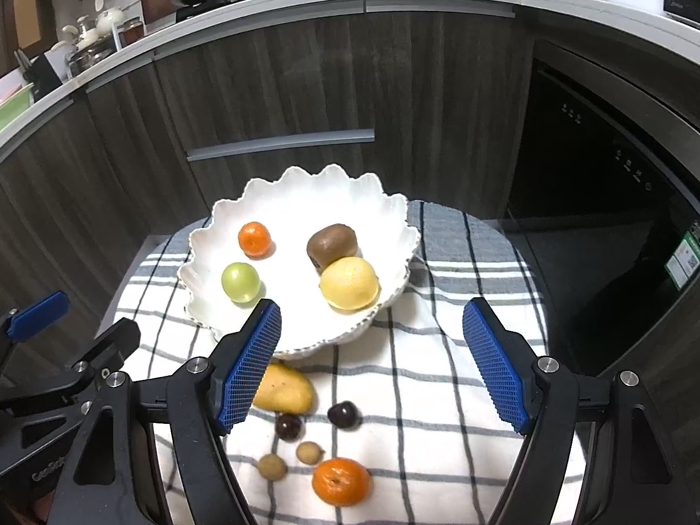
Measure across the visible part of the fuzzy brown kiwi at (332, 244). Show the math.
Real span ≈ 5.9 cm
Edge pixels: (309, 257), (355, 233)
Span in pixels = sqrt((355 - 309)^2 + (257 - 233)^2) = 52 px
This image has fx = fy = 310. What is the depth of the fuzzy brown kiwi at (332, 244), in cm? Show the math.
Distance from the camera = focal length * real span / span in pixels = 310 * 5.9 / 52 = 35.2 cm
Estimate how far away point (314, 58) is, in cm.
65.8
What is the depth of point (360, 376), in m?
0.280
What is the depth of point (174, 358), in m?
0.288
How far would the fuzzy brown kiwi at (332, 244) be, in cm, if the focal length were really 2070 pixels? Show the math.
Distance from the camera = focal length * real span / span in pixels = 2070 * 5.9 / 52 = 234.9 cm
